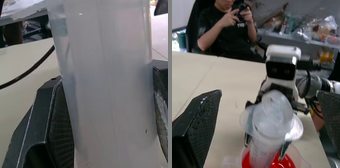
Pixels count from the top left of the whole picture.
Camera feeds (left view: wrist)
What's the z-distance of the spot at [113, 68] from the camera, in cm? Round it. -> Approximately 8 cm.
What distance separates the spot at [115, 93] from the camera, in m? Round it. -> Approximately 0.08 m.
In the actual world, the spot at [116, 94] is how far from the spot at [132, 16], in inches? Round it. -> Approximately 1 in.
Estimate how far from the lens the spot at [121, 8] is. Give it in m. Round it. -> Approximately 0.07 m.
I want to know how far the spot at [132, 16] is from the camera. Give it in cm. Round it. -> Approximately 7 cm.
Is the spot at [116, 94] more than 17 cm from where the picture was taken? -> No.
